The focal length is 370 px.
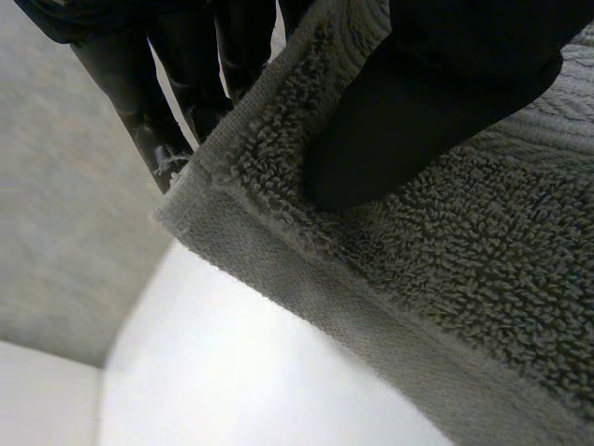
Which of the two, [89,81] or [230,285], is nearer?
[230,285]

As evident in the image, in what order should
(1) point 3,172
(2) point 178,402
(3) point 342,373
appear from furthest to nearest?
1. (1) point 3,172
2. (2) point 178,402
3. (3) point 342,373

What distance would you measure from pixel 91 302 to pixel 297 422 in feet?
1.53

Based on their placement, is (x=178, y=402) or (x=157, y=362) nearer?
(x=178, y=402)

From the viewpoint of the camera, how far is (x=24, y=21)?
16.98 inches

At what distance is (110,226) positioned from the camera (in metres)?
0.51

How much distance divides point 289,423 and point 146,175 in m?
0.44

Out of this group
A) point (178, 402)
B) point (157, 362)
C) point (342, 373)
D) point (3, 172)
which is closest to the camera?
point (342, 373)

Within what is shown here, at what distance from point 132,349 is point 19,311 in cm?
18.1

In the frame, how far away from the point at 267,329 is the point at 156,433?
146 millimetres

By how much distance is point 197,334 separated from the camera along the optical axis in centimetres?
30.4

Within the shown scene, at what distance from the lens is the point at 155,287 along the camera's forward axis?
1.647ft

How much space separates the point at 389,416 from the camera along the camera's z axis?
12.9 centimetres

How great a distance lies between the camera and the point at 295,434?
0.531 feet

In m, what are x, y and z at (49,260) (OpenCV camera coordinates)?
(-0.334, 0.051, 0.491)

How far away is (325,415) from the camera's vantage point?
0.503 feet

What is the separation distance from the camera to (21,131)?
450 mm

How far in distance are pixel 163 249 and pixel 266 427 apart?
0.42 metres

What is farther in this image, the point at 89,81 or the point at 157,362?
the point at 89,81

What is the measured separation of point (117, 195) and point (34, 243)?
0.12m

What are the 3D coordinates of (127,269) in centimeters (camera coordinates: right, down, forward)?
(-24.8, 6.8, 53.5)

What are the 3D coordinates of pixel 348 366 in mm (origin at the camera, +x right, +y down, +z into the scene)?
(22, 61, 156)

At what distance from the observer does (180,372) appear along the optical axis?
0.30 m
